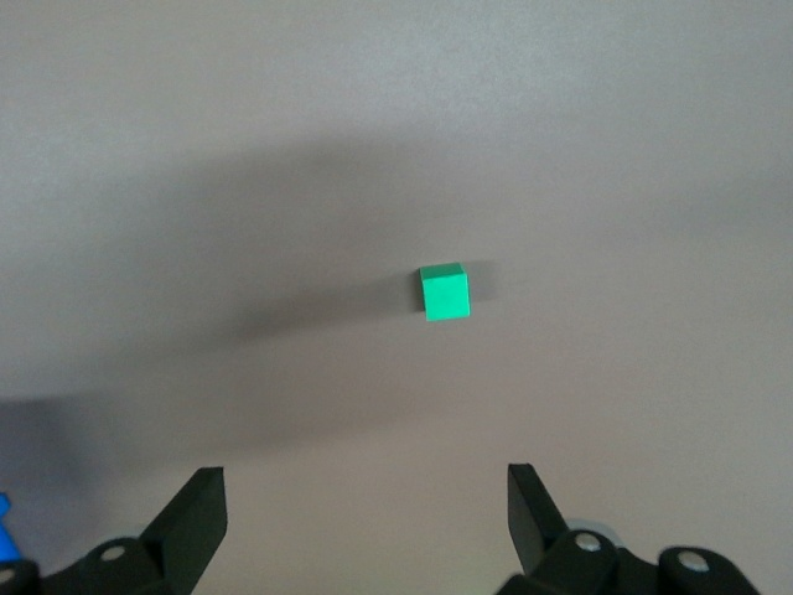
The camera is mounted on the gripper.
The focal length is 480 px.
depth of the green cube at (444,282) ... 15.1 in
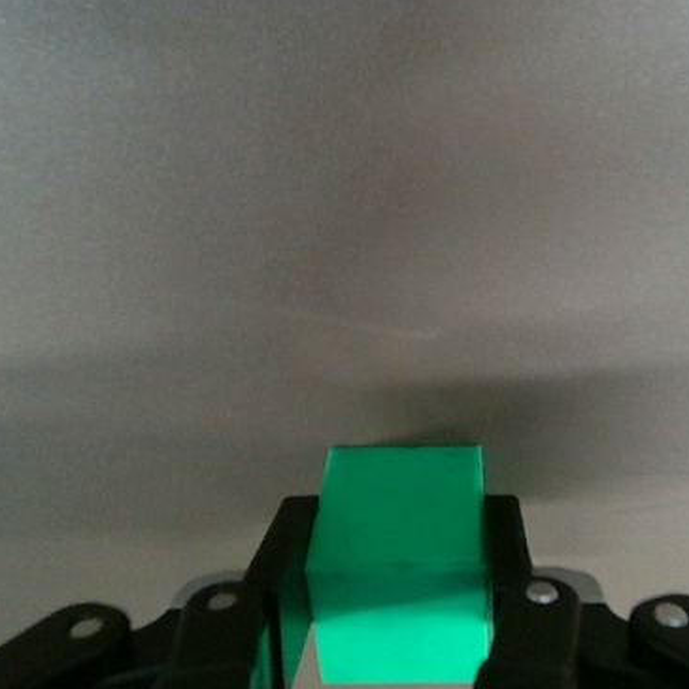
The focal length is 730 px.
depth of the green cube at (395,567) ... 5.3 in
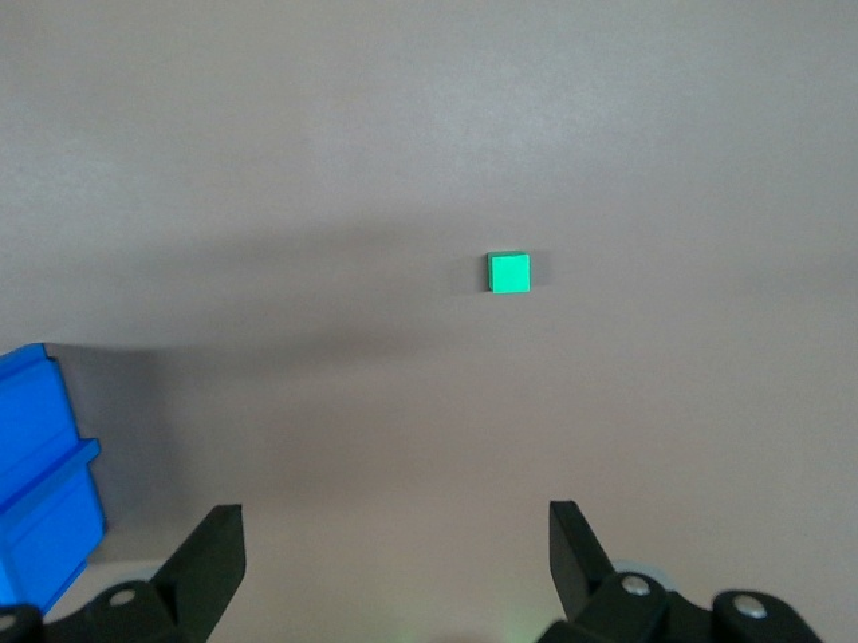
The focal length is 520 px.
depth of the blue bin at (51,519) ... 20.2 in
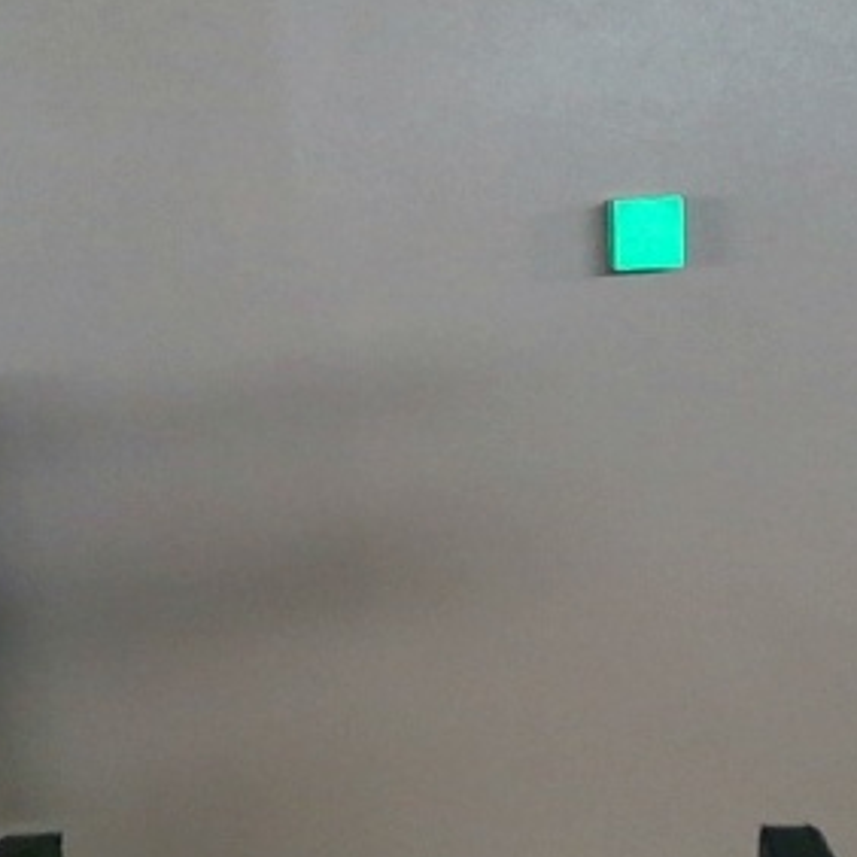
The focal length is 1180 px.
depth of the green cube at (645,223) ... 23.4 in
